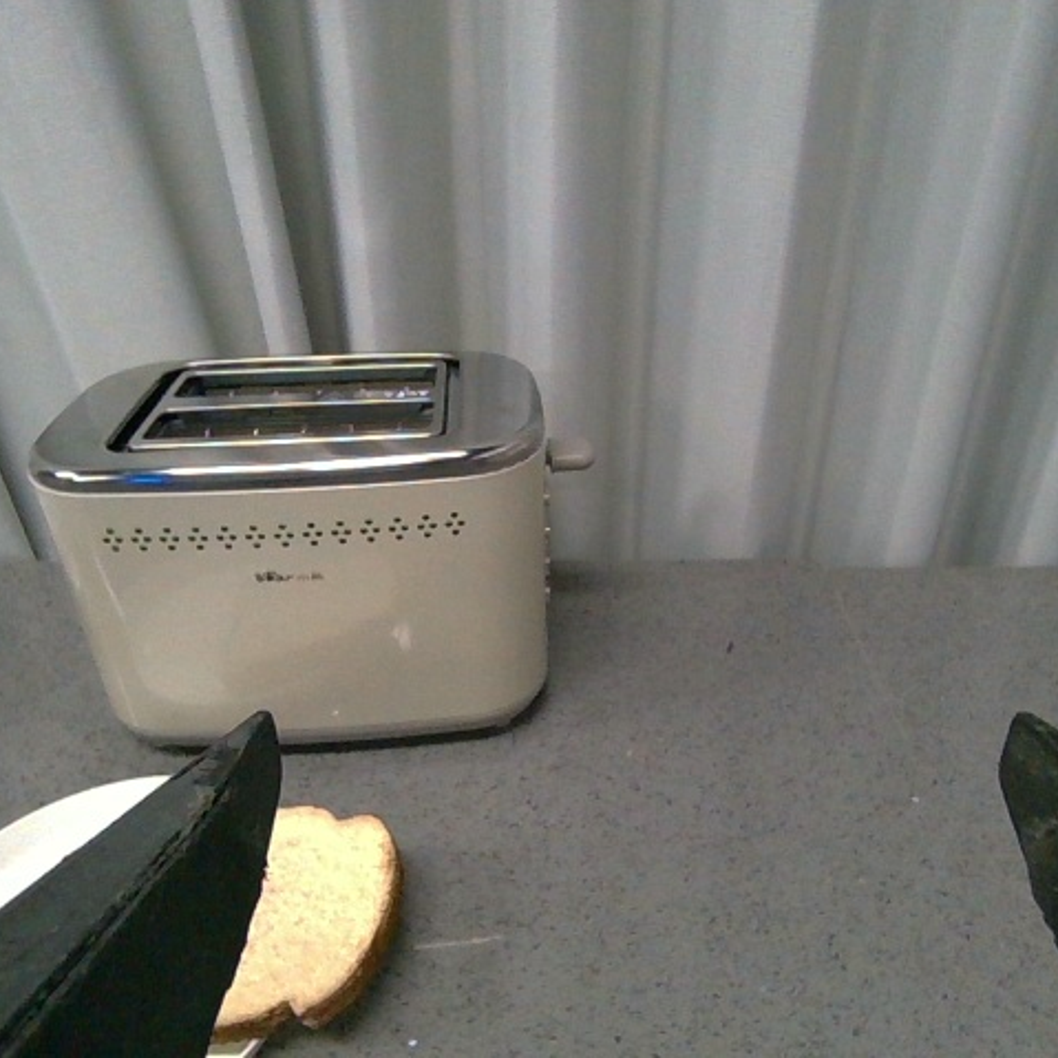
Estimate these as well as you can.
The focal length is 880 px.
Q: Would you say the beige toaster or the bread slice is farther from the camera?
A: beige toaster
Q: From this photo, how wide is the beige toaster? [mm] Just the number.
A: 237
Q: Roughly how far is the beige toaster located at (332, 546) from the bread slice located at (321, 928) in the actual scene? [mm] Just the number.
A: 167
